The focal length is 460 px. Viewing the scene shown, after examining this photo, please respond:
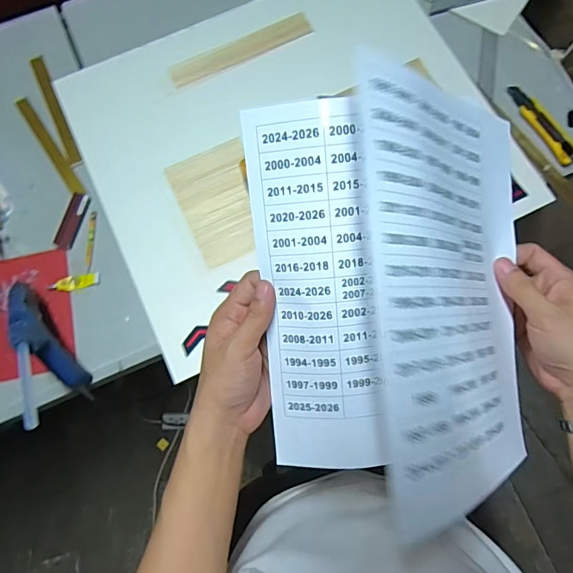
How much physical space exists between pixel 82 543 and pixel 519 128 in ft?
4.792

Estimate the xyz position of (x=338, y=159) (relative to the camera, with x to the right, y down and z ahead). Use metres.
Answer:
(0.038, -0.094, 0.338)

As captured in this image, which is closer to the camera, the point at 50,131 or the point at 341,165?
the point at 341,165

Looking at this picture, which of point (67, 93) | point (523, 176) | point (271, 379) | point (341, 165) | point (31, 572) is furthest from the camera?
point (31, 572)

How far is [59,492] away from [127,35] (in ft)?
3.877

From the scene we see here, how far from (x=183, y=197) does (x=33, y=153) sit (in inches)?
11.22

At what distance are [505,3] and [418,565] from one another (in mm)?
923

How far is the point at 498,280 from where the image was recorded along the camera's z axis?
15.37 inches

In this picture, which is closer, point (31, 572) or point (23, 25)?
point (23, 25)

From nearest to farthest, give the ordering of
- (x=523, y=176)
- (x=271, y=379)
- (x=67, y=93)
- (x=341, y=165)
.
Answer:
(x=341, y=165), (x=271, y=379), (x=523, y=176), (x=67, y=93)

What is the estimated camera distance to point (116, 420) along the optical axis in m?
1.341

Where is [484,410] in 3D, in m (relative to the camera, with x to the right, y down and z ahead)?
(0.146, 0.092, 0.336)

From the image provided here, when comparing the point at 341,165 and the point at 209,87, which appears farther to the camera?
the point at 209,87

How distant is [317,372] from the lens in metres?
0.373

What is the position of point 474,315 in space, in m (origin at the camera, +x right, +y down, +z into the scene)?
(0.143, 0.022, 0.347)

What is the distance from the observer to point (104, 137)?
0.780 metres

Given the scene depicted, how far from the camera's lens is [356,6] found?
84.1 cm

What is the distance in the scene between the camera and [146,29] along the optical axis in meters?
0.862

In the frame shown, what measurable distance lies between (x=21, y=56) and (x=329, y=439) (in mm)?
878

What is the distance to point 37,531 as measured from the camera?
126.6 cm

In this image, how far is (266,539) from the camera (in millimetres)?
441

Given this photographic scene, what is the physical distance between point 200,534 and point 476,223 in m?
0.326

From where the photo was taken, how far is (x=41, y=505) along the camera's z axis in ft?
4.163
